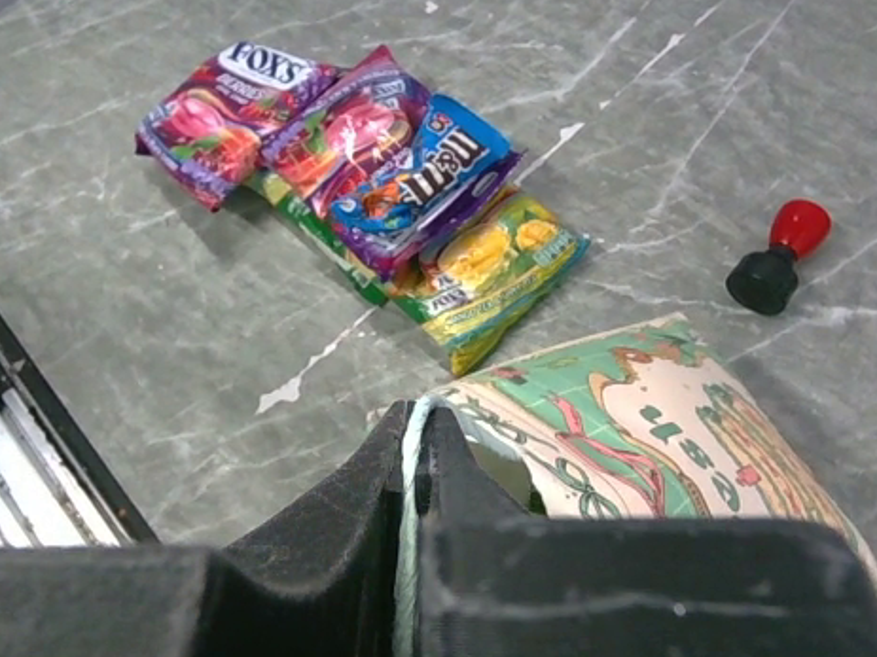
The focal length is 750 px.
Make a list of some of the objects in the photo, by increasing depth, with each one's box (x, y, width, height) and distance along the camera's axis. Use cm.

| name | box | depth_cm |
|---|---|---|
| purple candy bag | [333, 151, 188, 129] | 48.9 |
| yellow snack bag | [388, 187, 199, 190] | 49.8 |
| purple candy bag | [261, 45, 169, 173] | 53.2 |
| purple candy bag | [136, 42, 203, 168] | 55.7 |

